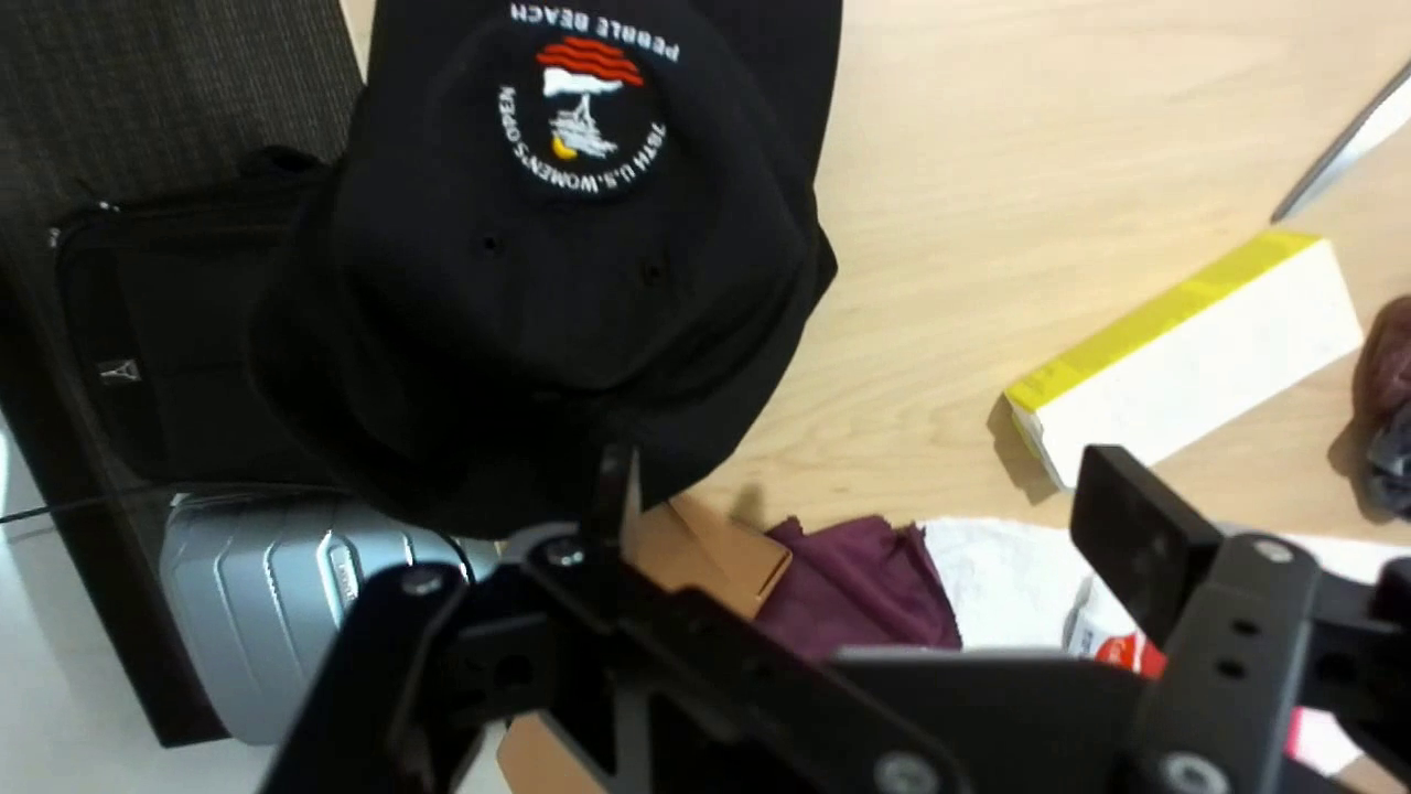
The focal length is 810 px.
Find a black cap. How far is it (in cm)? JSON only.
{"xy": [560, 266], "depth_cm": 24.5}
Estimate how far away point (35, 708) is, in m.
0.995
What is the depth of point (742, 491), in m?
0.373
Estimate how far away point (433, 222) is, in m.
0.242
